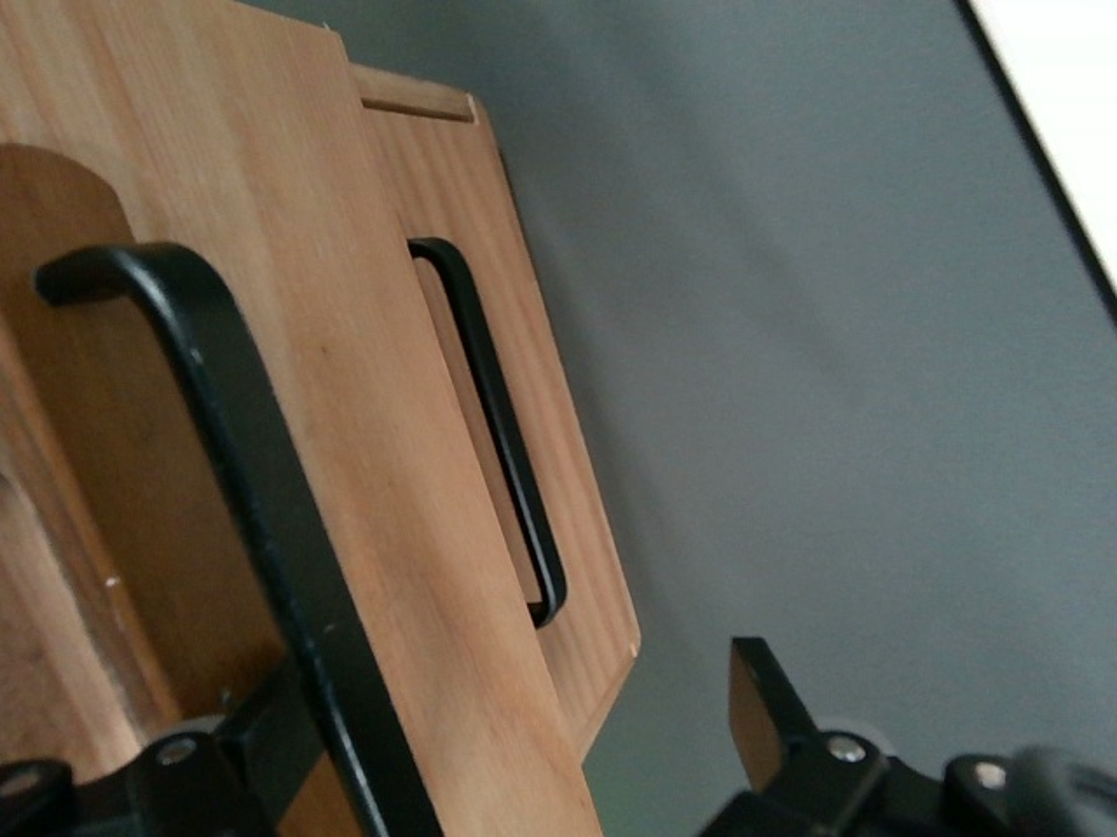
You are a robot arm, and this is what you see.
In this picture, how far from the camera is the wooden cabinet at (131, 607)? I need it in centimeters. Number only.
11
